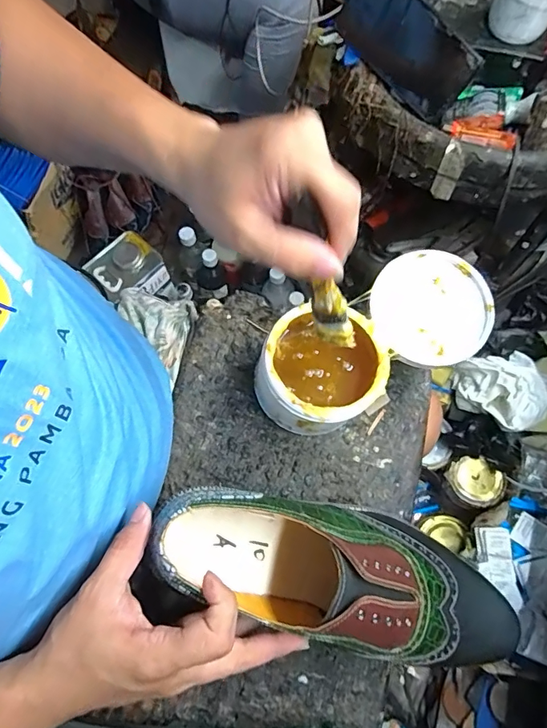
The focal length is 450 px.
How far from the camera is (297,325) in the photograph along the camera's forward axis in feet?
1.39

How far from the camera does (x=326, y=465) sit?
42.7cm

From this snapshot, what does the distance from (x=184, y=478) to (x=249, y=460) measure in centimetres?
6.3

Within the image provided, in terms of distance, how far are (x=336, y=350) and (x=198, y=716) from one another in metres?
0.33

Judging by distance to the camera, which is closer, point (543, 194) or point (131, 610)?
point (131, 610)

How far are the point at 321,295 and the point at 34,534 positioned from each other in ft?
0.77

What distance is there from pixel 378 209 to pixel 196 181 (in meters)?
0.56

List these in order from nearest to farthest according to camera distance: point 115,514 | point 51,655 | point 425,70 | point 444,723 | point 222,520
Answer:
point 51,655, point 115,514, point 222,520, point 444,723, point 425,70

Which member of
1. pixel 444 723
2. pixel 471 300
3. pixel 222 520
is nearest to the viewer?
pixel 222 520

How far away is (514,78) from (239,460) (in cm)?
52.3

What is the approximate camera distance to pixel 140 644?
255 mm

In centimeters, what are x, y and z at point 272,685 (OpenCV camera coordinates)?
(-0.1, 26.7, 36.0)

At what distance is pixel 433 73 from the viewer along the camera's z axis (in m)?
0.81

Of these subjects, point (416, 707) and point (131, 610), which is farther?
point (416, 707)

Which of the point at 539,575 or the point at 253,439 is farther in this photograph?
the point at 539,575

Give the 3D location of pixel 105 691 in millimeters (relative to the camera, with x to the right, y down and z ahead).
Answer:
(-100, 194, 255)

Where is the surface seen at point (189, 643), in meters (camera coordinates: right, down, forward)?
(-0.049, 0.163, 0.253)

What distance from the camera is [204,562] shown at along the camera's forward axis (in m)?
0.34

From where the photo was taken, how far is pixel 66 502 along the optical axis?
27.4cm

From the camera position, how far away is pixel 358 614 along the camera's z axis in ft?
0.90

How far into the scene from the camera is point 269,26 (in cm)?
86.7

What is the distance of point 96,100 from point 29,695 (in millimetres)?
371

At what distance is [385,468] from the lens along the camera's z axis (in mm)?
440
